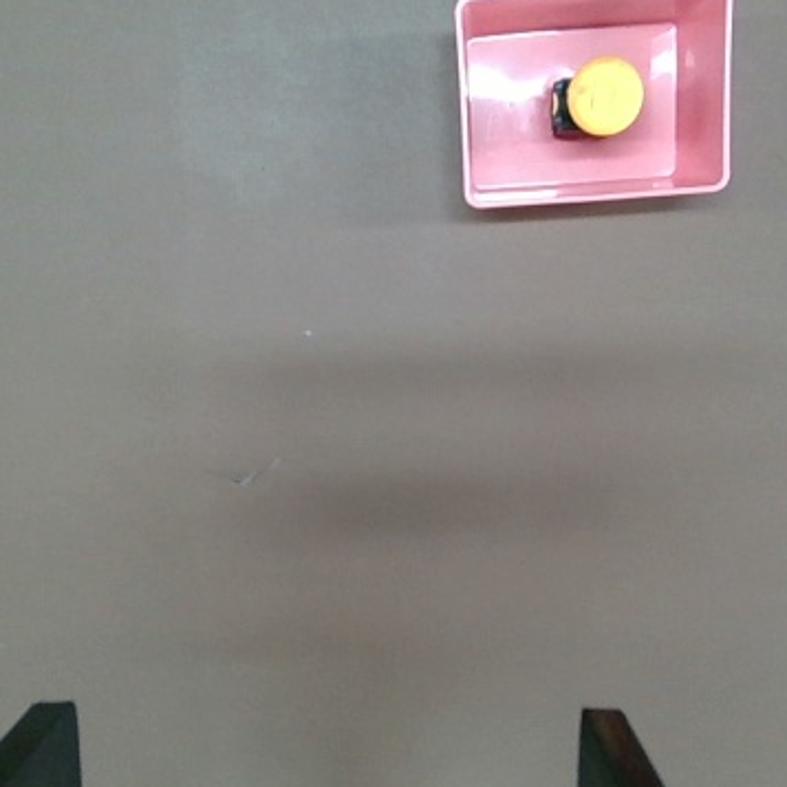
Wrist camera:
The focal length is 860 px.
Laying a cloth over one half of the frame, right or left, which half leaves the pink box @ column 523, row 40 covered?
Right
With sorted(objs, key=lambda o: -o.x), would the pink box @ column 523, row 40 appear before or after a detection at the image's centre column?
Before
Is the yellow button @ column 605, row 87 closer to the image's right edge than to its left edge?
Yes
